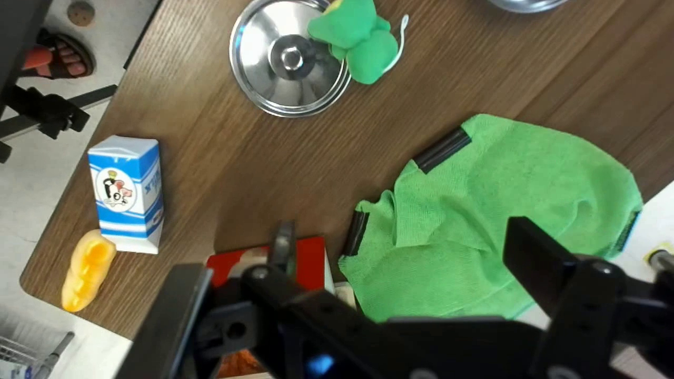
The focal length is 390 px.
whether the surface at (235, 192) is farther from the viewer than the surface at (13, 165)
No.
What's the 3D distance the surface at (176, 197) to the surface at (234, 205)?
approx 5.4 cm
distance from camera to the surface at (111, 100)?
32.3 cm or so.
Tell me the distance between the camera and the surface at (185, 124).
Around 33.4 cm.
